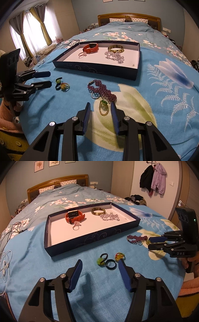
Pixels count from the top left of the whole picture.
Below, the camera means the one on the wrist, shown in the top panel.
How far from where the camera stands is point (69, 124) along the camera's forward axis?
66mm

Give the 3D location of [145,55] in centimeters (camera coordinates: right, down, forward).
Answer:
(15.7, -10.5, 21.5)

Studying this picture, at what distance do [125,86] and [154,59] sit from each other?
163 millimetres

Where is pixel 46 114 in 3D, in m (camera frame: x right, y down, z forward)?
(-0.122, 0.065, 0.134)

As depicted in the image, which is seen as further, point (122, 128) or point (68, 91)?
point (68, 91)

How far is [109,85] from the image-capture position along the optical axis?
0.522ft

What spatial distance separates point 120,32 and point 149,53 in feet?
2.37

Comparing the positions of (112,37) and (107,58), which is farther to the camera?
(112,37)

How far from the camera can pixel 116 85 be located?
0.15 metres

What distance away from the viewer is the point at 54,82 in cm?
20.4

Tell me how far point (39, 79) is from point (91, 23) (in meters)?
2.69

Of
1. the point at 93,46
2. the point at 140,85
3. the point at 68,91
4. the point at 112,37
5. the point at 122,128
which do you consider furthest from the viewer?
the point at 112,37

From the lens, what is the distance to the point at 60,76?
0.22 metres

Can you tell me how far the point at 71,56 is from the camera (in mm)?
305

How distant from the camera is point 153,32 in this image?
90.3 cm

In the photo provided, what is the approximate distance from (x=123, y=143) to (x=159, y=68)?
208 millimetres

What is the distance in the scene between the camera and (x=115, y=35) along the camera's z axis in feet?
1.91
